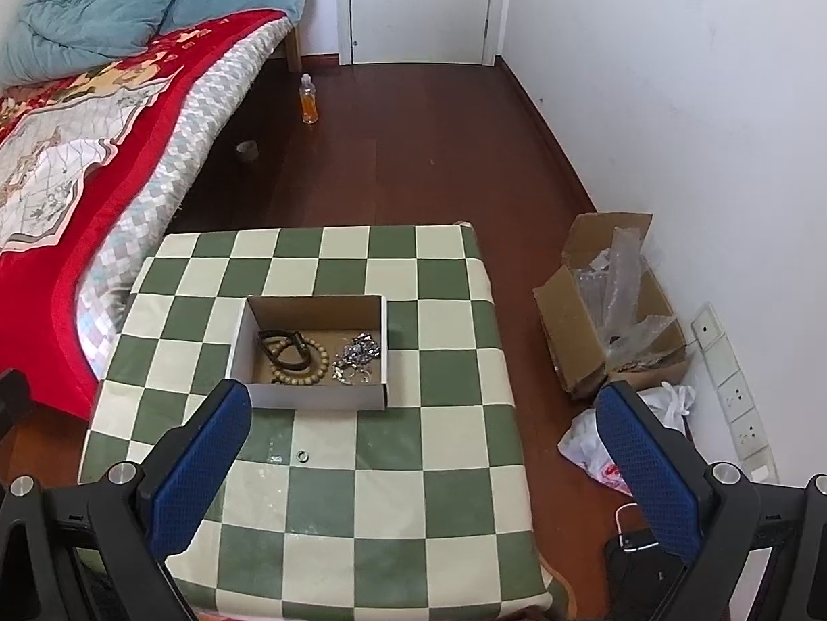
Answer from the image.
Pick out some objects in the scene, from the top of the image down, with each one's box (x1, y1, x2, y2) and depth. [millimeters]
1. brown cardboard box: [534, 214, 688, 399], 870 mm
2. brown cardboard box: [227, 296, 388, 411], 540 mm
3. white power strip: [691, 304, 778, 484], 587 mm
4. silver chain jewelry: [332, 333, 381, 385], 524 mm
5. wooden bead bracelet: [269, 337, 330, 386], 494 mm
6. white plastic bag: [558, 383, 695, 497], 805 mm

